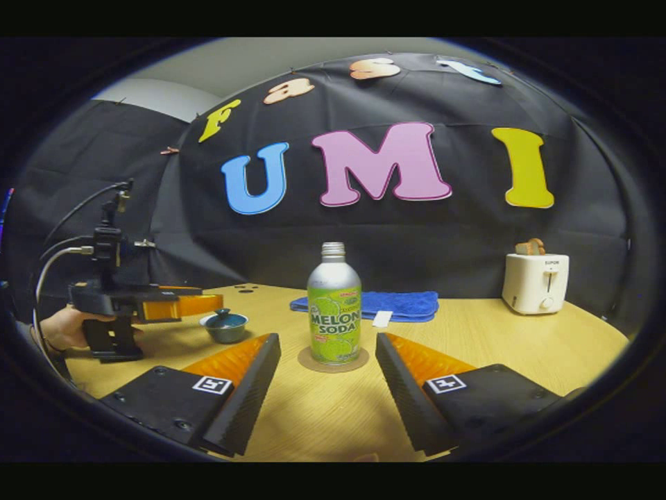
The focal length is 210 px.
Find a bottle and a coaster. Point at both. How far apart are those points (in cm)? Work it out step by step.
Bottle: at (334, 282), depth ≈ 23.0 cm
Coaster: at (330, 369), depth ≈ 22.5 cm
Offset across the image ≈ 12.1 cm
Depth offset = 23.0 - 22.5 = 0.5 cm
Straight-line distance = sqrt(offset across the image^2 + depth offset^2) = sqrt(12.1^2 + 0.5^2) = 12.1 cm
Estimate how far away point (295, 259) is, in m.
0.672
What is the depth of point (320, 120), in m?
0.502
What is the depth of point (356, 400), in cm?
16.0
